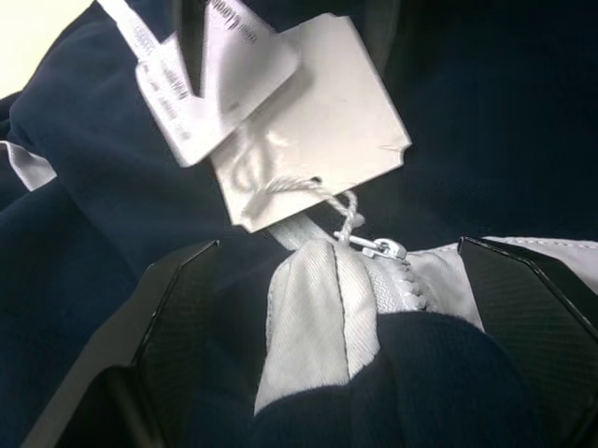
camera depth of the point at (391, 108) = 13.4cm
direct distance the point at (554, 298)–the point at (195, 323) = 7.2cm
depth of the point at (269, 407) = 7.9cm
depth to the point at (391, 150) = 13.1cm
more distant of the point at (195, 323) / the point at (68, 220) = the point at (68, 220)
